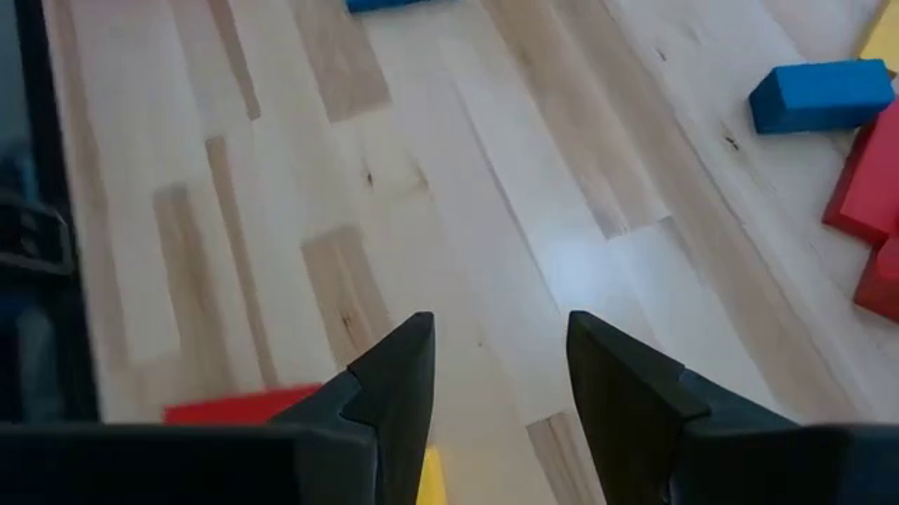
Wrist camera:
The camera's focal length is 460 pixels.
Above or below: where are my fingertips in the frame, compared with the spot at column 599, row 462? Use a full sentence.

In the frame, the fingertips are above the spot at column 599, row 462.

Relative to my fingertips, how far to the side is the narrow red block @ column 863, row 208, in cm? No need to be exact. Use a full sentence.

In the left-right direction, the narrow red block @ column 863, row 208 is displaced from the claw by 22 cm to the right.

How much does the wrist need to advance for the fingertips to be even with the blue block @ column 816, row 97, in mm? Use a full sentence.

The blue block @ column 816, row 97 lies ahead of the gripper tips, along the gripper axis, by 178 mm.

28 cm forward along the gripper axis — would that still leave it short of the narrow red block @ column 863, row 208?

no

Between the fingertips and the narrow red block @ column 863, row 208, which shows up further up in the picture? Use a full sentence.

The narrow red block @ column 863, row 208 is further up in the picture.

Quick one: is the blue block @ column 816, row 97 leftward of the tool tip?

no

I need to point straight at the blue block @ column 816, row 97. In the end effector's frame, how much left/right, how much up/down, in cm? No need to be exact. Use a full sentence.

To center the blue block @ column 816, row 97 on the tool axis, the gripper moves 20 cm to the right and 5 cm up.

